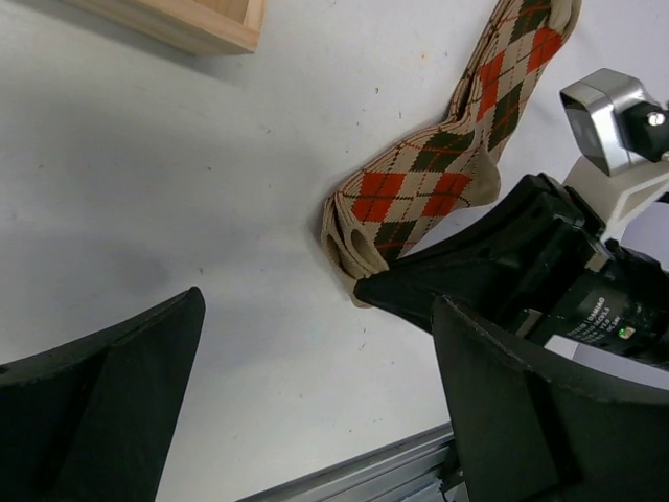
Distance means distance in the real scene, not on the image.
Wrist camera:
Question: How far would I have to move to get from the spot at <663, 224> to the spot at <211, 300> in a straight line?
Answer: Roughly 28.5 inches.

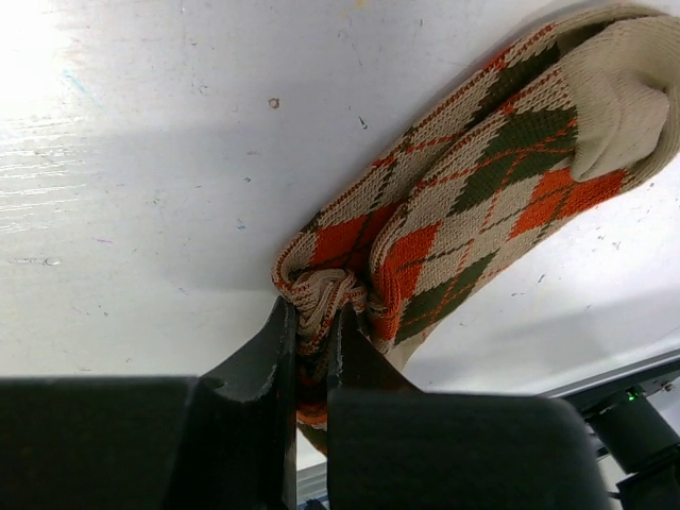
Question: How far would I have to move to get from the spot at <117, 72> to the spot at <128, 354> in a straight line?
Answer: Roughly 4.1 inches.

